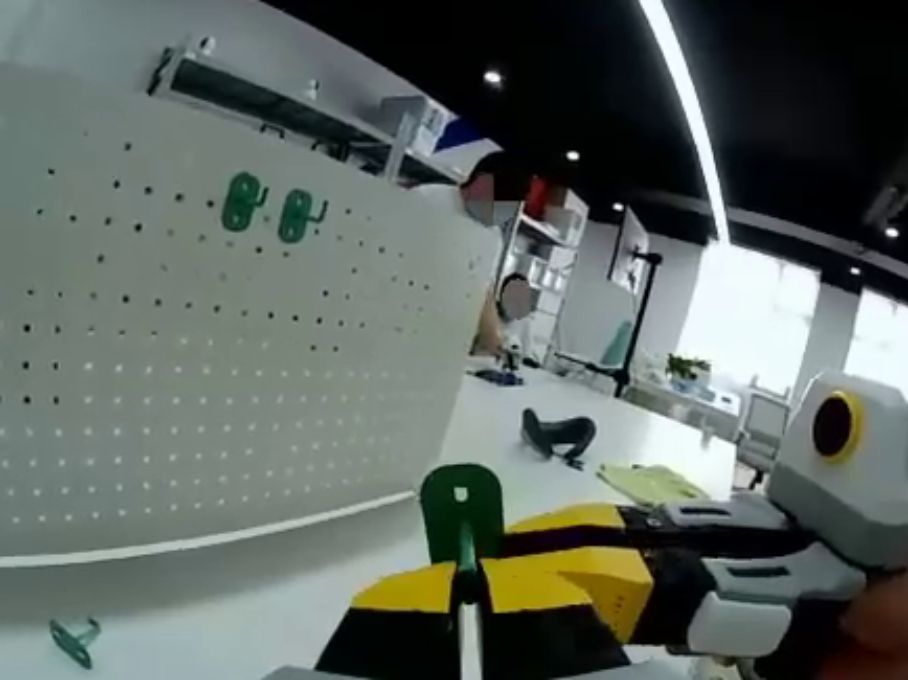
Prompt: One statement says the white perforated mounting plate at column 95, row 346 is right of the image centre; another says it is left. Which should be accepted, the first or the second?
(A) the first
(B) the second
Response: B

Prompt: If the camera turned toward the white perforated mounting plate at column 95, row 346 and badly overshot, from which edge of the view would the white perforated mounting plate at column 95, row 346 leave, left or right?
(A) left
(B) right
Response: B

